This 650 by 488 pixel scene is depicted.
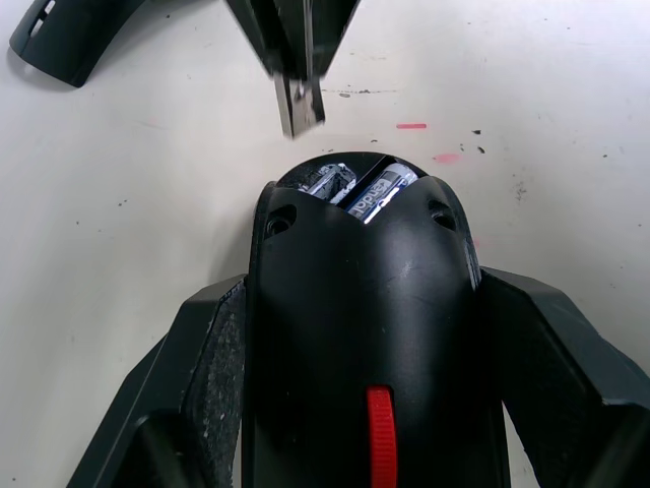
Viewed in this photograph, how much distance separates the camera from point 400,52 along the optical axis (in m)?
0.174

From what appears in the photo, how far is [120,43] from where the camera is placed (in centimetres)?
18.7

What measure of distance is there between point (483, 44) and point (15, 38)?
20.4 centimetres

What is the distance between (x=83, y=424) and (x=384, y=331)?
8.1 centimetres

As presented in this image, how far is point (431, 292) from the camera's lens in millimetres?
86

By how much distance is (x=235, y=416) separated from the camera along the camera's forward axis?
7.5 centimetres

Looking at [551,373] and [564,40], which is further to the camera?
[564,40]

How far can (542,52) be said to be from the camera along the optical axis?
170mm

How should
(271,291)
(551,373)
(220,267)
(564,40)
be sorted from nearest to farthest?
1. (551,373)
2. (271,291)
3. (220,267)
4. (564,40)

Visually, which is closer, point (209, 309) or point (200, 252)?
point (209, 309)

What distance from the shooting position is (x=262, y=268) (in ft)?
0.309

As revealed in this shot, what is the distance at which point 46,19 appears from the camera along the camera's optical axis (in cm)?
17.0

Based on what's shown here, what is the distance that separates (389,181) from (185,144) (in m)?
0.084

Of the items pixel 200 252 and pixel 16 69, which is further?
pixel 16 69

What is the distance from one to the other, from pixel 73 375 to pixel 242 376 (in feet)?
0.187

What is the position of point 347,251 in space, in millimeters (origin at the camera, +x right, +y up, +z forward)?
(5, -2, 90)

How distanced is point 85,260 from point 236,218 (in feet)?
0.159

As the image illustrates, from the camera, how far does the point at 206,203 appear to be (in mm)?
135

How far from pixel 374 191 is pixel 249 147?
63mm

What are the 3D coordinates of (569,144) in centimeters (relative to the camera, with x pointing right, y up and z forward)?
(8.7, 3.5, 14.3)

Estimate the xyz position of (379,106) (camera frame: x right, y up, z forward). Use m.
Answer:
(0.021, 0.053, 0.157)

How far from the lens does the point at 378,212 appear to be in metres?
0.097

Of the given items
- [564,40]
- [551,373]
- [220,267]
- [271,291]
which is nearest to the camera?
[551,373]
